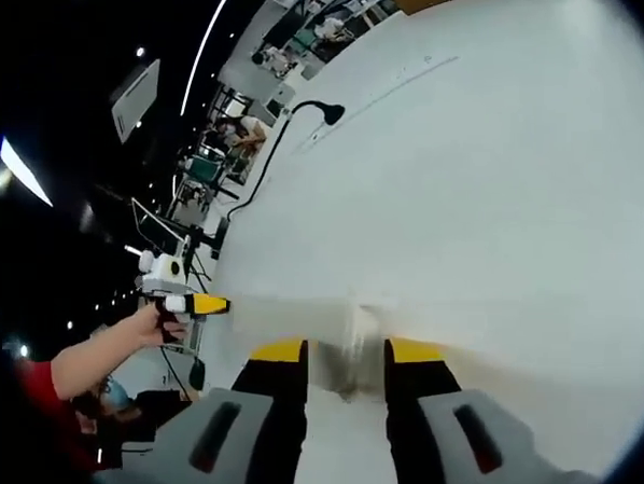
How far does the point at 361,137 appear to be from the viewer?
265 mm

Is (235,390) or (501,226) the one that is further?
(501,226)

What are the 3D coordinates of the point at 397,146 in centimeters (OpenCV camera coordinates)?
(7.4, -9.5, 20.2)

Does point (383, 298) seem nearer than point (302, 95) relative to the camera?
Yes

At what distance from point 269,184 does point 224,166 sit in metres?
1.575

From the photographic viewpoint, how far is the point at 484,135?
0.411 feet

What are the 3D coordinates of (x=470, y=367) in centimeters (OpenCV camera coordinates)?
(7.7, 6.7, 8.8)

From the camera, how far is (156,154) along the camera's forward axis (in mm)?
3619

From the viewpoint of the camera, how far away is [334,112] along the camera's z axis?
334 mm

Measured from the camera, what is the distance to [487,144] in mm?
122

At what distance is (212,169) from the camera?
169.1 centimetres

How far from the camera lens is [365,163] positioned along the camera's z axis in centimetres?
23.5

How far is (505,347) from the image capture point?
7.7 centimetres

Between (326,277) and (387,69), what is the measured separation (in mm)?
352

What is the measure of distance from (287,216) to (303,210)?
0.052m

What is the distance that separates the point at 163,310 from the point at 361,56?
2.301ft

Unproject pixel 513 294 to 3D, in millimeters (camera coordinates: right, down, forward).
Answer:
(97, 28, 84)

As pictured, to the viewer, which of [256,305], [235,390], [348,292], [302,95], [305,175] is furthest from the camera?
[302,95]

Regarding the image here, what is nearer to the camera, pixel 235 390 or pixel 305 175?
pixel 235 390

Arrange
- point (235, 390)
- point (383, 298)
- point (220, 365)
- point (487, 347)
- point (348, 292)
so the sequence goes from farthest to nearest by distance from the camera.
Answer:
point (220, 365)
point (348, 292)
point (383, 298)
point (487, 347)
point (235, 390)

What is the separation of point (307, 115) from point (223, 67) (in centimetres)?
580.8

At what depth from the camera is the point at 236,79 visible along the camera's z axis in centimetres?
430.3

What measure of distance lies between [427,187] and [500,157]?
63 mm
